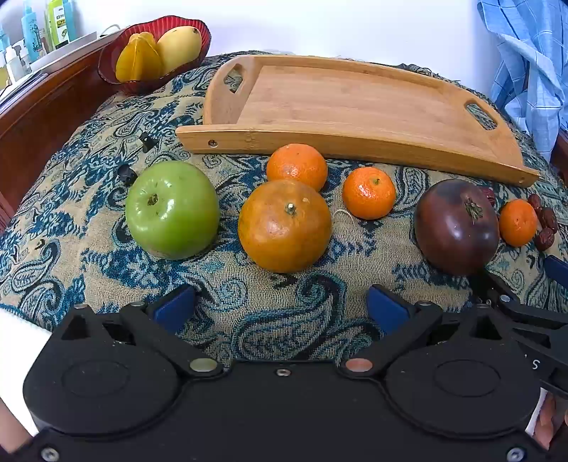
Prompt: Roughly how far is the glossy green apple @ (172, 210) from the patterned cloth @ (284, 302) in the actual scene? Use m. Tell me briefly.
Response: Straight line: 0.078 m.

Prompt: Roughly how far is the spot at (314, 106) from the spot at (145, 257) in the actual scene? Use m. Tell me briefly.
Response: Straight line: 0.220 m.

Prompt: Roughly how far is the spot at (399, 224) from the spot at (244, 211) in the actual scene? Use m. Tell me briefly.
Response: Straight line: 0.109 m.

Prompt: Roughly how far is the spot at (97, 274) from the spot at (298, 304) in the actual scene? Use m. Tell me briefly.
Response: Straight line: 0.138 m.

Prompt: At what distance from the camera does the spot at (432, 20) appear? Use m. Tell me briefly.
Response: About 0.433 m.

Prompt: Would you say the glossy green apple @ (172, 210) lies more than 0.07 m from where the camera is?
Response: Yes.

